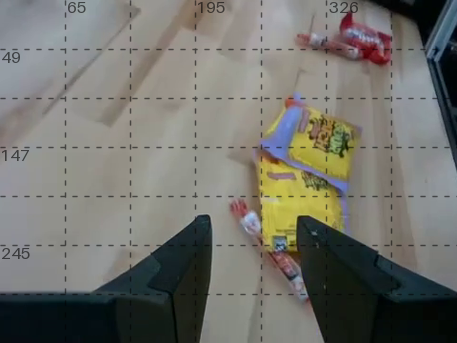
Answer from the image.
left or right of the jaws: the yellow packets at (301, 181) right
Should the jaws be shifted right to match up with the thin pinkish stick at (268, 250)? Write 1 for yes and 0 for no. 1
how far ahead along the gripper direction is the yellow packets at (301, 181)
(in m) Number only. 0.121
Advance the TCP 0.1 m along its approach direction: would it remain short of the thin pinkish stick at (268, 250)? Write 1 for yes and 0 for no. 0
